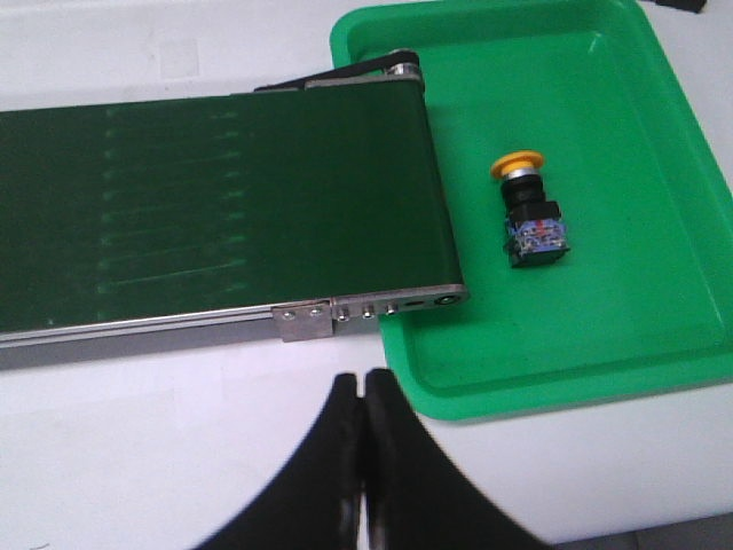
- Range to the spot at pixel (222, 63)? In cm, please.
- 46.2 centimeters.
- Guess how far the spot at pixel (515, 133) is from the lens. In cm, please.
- 45.0 centimeters.
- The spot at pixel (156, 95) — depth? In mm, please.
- 448 millimeters.
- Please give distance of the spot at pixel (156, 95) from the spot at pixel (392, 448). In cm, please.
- 43.2 centimeters.
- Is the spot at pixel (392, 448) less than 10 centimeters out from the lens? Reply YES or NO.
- YES.
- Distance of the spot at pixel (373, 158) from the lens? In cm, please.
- 35.3 centimeters.
